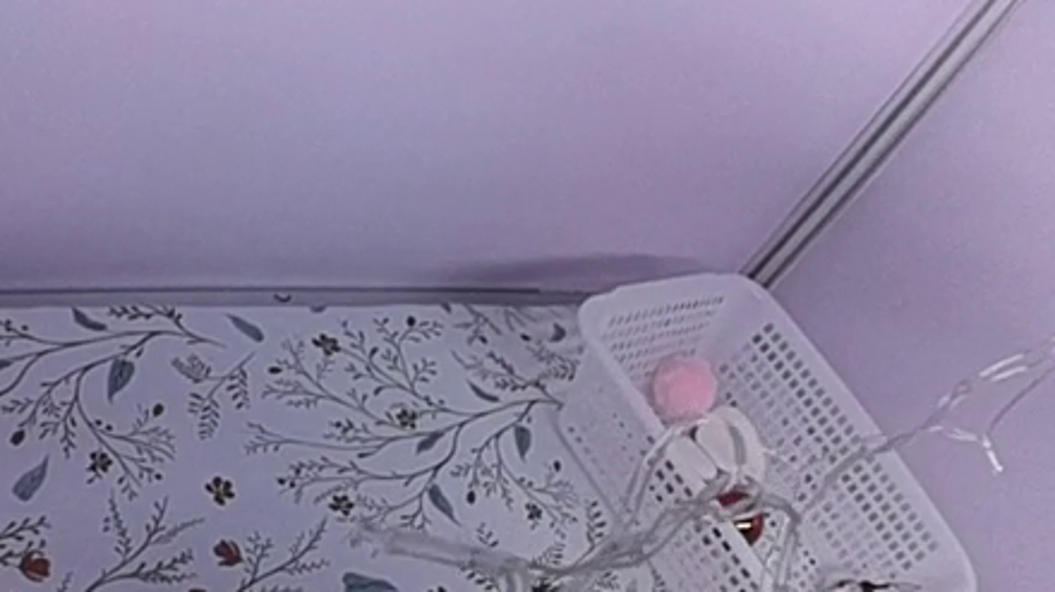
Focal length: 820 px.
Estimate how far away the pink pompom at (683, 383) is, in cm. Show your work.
Actual size ~ 5.1 cm
Endpoints: (683, 358), (683, 420)
Apparent size = 420 - 358 = 62 px
Distance from the camera = focal length * actual size / apparent size = 820 * 5.1 / 62 = 67.5 cm
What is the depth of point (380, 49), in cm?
45.3
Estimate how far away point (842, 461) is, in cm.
65.6
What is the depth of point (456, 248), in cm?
64.3
